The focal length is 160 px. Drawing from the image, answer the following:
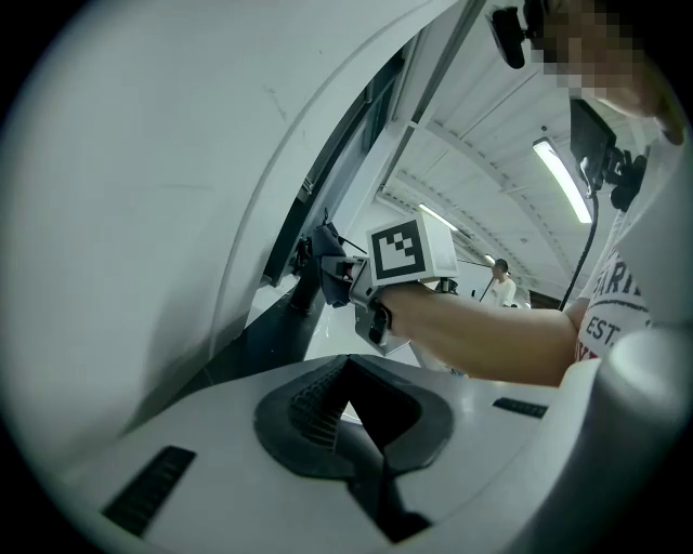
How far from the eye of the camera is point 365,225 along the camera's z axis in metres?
4.811

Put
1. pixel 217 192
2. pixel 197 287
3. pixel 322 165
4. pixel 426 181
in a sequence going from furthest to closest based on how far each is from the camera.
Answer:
pixel 426 181, pixel 322 165, pixel 197 287, pixel 217 192

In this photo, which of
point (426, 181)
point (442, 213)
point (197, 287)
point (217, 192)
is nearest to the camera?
point (217, 192)

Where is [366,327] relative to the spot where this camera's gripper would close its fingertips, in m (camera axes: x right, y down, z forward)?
(0.019, 0.018, 0.104)

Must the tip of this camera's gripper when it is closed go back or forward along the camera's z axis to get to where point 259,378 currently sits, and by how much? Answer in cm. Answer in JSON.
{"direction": "back", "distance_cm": 3.8}

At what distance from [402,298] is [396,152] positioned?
3.393m

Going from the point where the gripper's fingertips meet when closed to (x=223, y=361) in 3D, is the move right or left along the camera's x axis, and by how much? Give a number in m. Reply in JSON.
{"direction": "left", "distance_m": 0.150}

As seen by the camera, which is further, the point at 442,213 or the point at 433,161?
the point at 442,213

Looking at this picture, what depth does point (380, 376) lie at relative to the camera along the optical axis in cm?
7.7

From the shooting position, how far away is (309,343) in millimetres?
270

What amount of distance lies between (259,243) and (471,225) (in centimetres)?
490.7

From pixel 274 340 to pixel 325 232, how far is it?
0.190m

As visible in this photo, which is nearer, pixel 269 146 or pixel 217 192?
pixel 217 192

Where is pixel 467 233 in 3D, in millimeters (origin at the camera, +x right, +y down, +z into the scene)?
(3406, -1178, 3944)

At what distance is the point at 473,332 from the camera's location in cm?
12.6

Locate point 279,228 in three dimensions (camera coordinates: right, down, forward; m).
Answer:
(-0.107, -0.074, 0.247)

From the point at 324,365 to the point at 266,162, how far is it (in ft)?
0.610

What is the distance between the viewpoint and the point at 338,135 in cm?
86.5

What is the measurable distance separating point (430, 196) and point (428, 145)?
5.023 ft

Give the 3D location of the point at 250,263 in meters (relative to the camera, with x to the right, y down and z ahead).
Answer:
(-0.133, -0.016, 0.208)

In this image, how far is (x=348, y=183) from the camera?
178.9 cm

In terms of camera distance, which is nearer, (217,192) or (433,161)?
(217,192)

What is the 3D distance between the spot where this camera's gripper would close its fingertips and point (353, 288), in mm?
95

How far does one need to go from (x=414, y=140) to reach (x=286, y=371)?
3.074 meters

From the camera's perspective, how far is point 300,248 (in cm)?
158.1

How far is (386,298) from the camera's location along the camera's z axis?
18.4 cm

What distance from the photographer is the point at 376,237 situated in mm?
177
